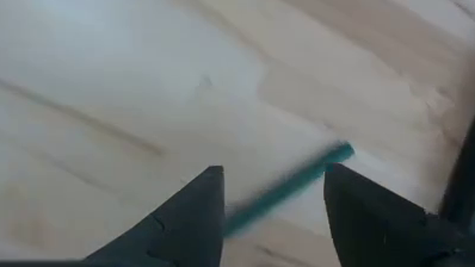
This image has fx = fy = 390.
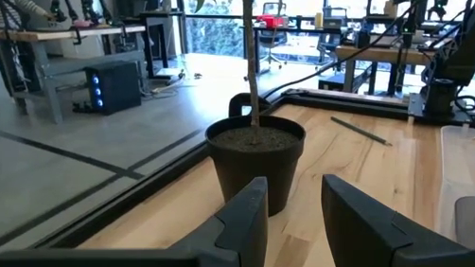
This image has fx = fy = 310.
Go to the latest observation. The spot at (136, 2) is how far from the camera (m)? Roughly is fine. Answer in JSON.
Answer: {"result_m": 4.59}
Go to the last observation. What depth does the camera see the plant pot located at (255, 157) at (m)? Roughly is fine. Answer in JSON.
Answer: {"result_m": 0.32}
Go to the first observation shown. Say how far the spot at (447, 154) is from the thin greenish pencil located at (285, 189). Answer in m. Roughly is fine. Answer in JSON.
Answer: {"result_m": 0.09}
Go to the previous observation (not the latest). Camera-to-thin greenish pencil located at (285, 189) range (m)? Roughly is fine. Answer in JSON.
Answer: {"result_m": 0.18}
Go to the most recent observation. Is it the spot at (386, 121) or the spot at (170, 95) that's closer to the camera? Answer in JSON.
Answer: {"result": "spot at (386, 121)"}
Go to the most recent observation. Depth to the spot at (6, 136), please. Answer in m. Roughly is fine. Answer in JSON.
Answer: {"result_m": 2.92}
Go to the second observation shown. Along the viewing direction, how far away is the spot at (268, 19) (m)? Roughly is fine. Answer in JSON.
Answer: {"result_m": 3.78}
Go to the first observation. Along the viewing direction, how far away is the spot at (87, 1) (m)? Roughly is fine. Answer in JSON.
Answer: {"result_m": 0.15}
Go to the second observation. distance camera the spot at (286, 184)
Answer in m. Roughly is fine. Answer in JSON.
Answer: {"result_m": 0.36}
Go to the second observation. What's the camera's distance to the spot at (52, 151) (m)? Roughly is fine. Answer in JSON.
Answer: {"result_m": 2.57}
